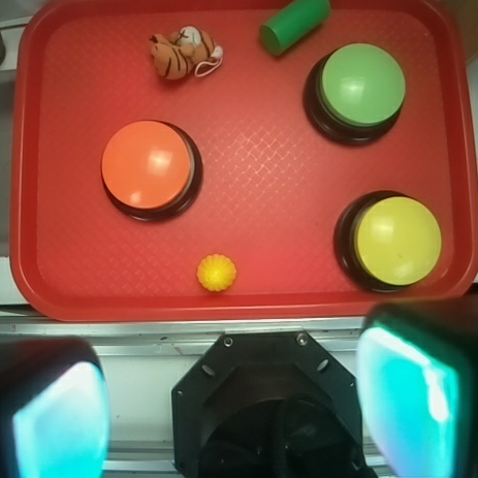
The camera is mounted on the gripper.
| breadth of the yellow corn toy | 3cm |
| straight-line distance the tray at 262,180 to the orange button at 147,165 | 10cm |
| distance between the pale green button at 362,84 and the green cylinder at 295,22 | 8cm |
